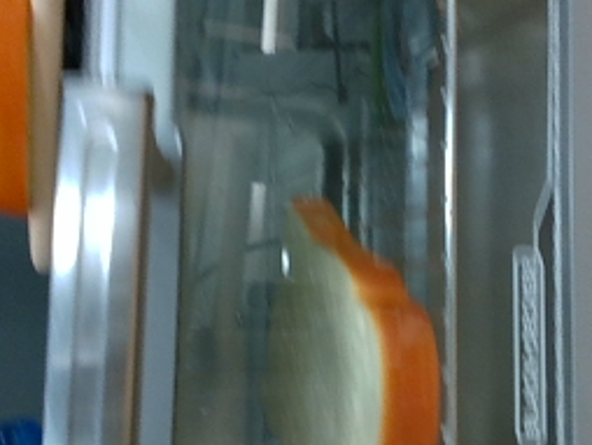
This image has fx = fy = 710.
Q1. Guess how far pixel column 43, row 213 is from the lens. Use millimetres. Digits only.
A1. 297

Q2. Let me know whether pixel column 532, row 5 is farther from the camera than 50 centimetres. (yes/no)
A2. no

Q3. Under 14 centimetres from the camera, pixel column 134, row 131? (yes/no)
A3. no

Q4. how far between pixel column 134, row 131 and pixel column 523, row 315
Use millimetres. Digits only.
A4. 151

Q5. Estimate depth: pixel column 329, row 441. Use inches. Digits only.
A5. 10.5

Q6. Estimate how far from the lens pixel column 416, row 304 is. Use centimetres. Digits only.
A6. 24.5

